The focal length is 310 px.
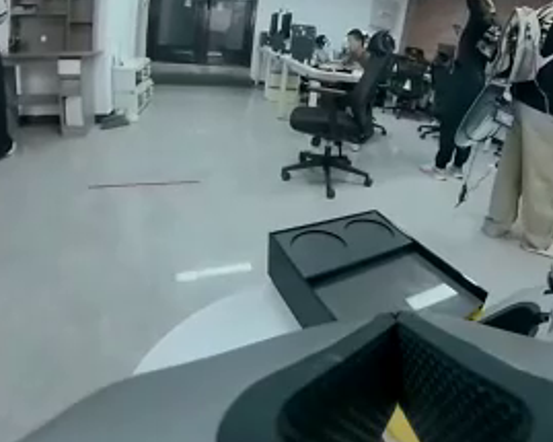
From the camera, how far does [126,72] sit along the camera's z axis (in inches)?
128.64

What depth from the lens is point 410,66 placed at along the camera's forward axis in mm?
4198

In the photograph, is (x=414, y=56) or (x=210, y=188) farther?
(x=414, y=56)

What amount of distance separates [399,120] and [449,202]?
261.8 centimetres

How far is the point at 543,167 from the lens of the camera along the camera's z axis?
1192 millimetres

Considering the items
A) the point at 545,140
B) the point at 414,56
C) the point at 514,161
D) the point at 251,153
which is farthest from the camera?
the point at 414,56

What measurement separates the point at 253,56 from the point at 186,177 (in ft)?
14.09

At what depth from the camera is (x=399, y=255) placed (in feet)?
1.52

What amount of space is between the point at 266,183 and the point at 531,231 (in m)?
1.86

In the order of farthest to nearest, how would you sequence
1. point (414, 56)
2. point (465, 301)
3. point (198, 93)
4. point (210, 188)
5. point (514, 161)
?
1. point (198, 93)
2. point (414, 56)
3. point (210, 188)
4. point (514, 161)
5. point (465, 301)

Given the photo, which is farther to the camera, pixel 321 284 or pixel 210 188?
pixel 210 188

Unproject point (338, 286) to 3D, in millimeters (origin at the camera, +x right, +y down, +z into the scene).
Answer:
(77, 88, 412)

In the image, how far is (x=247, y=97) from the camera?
15.871ft

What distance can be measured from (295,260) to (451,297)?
22.3 centimetres

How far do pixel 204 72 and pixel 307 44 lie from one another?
134.89 inches

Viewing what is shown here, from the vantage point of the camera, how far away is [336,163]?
237.1 cm

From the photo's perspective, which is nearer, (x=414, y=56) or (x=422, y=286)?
(x=422, y=286)

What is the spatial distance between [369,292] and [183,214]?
174.6cm

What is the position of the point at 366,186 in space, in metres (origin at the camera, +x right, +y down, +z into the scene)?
(0.690, -0.263, 2.365)

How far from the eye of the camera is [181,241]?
5.905 ft

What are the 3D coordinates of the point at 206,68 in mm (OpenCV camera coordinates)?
(-1464, -2759, 5714)

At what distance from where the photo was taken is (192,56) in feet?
18.18

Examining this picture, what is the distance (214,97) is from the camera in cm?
463.9
